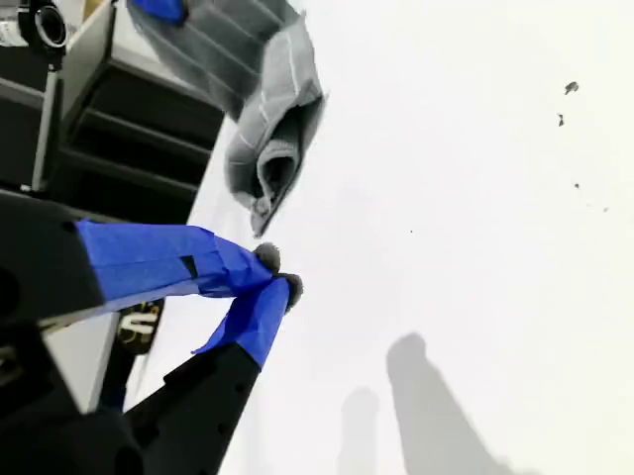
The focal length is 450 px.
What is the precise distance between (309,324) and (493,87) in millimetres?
130

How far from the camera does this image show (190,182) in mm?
2375

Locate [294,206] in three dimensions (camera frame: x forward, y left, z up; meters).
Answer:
(0.281, 0.016, 0.019)

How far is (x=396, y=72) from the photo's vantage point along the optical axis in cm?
20.7

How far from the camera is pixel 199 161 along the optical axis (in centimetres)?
244.1

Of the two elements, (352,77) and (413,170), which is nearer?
(413,170)

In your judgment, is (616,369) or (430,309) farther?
(430,309)

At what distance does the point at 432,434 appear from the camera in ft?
0.41

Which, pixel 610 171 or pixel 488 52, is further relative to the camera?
pixel 488 52

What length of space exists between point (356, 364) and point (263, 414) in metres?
0.09

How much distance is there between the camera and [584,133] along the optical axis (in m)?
0.11

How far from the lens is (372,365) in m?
0.16

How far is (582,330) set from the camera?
3.75 inches

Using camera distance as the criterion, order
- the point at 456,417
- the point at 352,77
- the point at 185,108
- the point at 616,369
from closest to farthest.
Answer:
1. the point at 616,369
2. the point at 456,417
3. the point at 352,77
4. the point at 185,108

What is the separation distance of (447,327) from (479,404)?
2.4 centimetres

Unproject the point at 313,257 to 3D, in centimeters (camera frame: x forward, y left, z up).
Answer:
(23.1, 0.3, -1.1)

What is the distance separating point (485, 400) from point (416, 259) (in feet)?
0.17

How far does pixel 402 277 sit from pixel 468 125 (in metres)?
0.06

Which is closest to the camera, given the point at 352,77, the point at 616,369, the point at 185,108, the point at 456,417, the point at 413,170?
the point at 616,369

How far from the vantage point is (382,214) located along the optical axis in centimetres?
18.0

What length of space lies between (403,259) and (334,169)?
9.5cm

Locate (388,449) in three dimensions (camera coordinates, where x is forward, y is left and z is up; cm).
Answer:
(13.8, -2.1, -6.6)

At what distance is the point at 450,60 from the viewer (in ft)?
0.55
